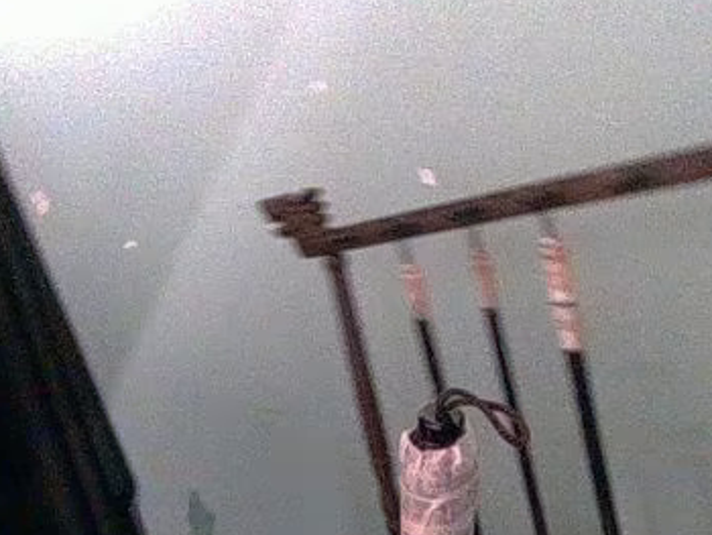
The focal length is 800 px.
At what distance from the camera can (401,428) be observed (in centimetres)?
64.0

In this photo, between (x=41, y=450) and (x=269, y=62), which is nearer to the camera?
(x=269, y=62)

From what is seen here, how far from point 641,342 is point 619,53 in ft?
0.540

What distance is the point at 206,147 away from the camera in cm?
72.7

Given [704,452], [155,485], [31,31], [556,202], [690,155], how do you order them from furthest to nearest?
[155,485] > [31,31] > [704,452] > [556,202] > [690,155]

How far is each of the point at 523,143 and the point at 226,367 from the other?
429 millimetres

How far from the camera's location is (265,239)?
2.305 ft

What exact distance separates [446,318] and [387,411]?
0.119 m

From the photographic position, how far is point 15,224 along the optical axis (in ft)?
3.394

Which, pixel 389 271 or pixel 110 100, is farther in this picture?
pixel 110 100

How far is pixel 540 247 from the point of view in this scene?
0.500m

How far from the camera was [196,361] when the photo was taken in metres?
0.844

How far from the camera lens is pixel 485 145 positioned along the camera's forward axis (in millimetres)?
511

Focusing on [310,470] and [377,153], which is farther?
[310,470]

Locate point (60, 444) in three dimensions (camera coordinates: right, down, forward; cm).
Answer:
(-37.5, 22.6, 101.9)

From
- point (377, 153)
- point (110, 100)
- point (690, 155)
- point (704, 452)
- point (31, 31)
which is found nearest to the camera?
point (690, 155)

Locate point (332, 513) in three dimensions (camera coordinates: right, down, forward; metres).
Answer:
(-0.022, 0.233, 0.743)

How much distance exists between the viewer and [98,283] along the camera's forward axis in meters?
0.957

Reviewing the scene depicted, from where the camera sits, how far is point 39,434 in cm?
101.3

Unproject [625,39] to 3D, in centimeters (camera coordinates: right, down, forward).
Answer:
(14.4, -12.1, 42.8)

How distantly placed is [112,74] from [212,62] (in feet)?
0.538

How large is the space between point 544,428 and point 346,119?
0.261 meters

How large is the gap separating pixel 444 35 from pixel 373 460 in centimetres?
26.6
